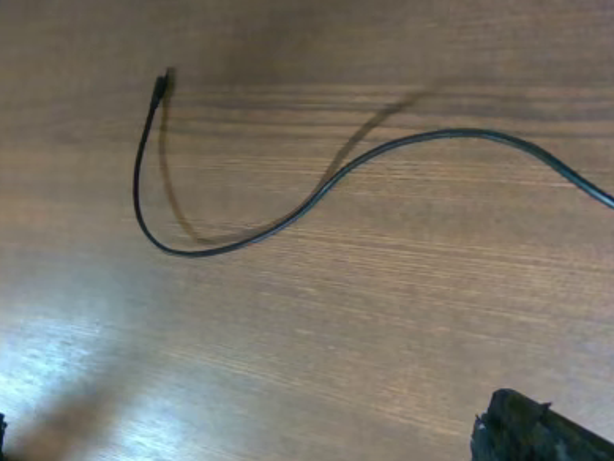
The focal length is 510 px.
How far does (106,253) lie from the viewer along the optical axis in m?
0.42

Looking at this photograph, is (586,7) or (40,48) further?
(40,48)

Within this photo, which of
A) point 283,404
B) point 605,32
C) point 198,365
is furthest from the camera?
point 198,365

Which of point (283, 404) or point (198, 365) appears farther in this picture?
point (198, 365)

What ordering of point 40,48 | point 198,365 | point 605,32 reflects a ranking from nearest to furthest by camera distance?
point 605,32 < point 198,365 < point 40,48

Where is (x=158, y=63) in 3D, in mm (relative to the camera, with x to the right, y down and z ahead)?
(-122, -136, 405)

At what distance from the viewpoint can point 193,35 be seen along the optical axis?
394 millimetres

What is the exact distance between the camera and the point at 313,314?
35.2 cm

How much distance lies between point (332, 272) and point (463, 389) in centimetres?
10.5

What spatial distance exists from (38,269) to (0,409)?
0.15m

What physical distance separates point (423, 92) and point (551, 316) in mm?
151

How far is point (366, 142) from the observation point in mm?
343

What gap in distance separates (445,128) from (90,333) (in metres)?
0.33

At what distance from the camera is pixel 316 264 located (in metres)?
0.35

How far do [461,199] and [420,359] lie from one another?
101mm

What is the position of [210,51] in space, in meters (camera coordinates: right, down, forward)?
(-0.075, -0.139, 0.387)

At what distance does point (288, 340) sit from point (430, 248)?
0.375 feet

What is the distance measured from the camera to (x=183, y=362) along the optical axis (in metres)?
0.39

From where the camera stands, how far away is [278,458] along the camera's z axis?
359 millimetres

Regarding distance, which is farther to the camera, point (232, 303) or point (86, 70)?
point (86, 70)

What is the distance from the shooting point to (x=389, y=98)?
0.34m

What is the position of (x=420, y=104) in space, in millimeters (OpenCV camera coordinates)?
(70, -79, 332)

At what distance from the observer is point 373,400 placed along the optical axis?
0.34 meters
